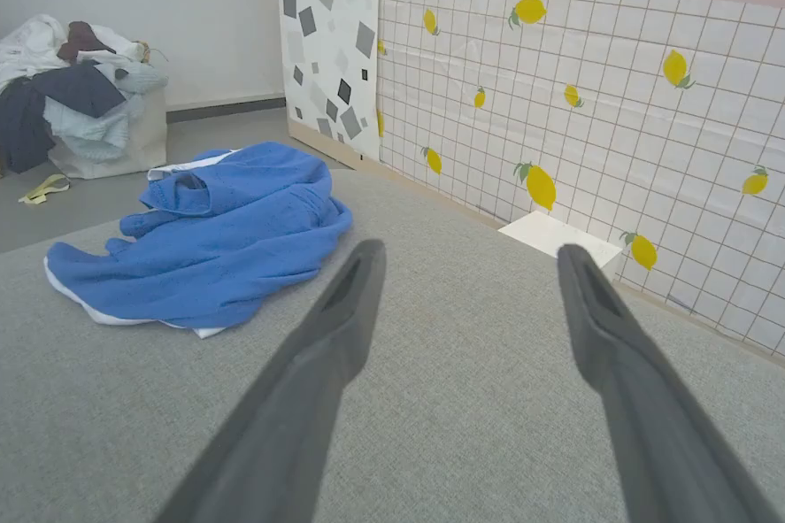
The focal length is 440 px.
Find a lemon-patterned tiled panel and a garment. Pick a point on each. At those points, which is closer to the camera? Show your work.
Lemon-patterned tiled panel: at (686, 118), depth ≈ 75.3 cm
Garment: at (207, 238), depth ≈ 32.7 cm
Depths: 32.7 < 75.3
Closer: garment
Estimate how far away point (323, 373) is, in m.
0.07
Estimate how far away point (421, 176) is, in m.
1.27
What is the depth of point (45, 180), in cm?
129.4
